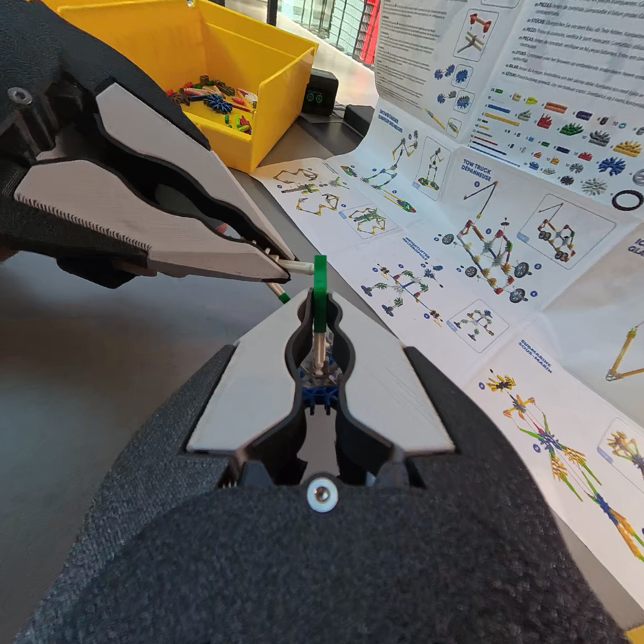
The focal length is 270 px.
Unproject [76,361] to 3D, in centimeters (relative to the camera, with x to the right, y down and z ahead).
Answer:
(-16.7, 2.7, 18.4)

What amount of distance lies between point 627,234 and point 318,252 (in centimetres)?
28.5

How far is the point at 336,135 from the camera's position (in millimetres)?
510

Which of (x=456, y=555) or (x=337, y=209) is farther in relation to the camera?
(x=337, y=209)

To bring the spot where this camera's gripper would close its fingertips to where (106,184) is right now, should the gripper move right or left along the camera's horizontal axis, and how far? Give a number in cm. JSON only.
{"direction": "left", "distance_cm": 8.2}

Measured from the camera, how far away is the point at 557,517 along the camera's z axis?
0.199 metres

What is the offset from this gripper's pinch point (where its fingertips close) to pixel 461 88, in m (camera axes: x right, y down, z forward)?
(0.153, -0.242, 0.144)

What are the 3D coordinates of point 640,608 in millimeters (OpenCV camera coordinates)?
(210, 189, 178)

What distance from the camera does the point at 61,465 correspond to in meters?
0.152

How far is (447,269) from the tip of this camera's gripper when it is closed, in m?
0.255

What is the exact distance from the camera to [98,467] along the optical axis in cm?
15.5

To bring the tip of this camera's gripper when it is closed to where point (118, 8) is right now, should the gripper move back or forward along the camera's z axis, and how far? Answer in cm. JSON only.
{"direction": "forward", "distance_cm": 16.8}

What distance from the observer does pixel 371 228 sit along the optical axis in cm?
35.5

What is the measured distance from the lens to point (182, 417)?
71mm

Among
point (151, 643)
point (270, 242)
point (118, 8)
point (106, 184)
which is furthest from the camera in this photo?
point (118, 8)

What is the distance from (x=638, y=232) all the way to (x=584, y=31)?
17.1 centimetres

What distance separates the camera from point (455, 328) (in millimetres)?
289

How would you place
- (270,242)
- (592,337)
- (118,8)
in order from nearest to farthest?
(270,242), (592,337), (118,8)

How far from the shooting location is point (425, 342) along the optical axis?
26.8cm

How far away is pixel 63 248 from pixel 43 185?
0.022 metres

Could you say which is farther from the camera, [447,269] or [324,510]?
[447,269]

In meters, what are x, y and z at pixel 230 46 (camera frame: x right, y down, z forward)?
(-0.158, -0.475, 0.466)

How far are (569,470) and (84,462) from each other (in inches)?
13.75

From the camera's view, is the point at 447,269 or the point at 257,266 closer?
the point at 257,266

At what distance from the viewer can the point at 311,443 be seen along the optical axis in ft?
0.619

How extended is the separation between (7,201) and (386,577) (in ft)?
0.476

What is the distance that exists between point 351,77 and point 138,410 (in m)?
4.535
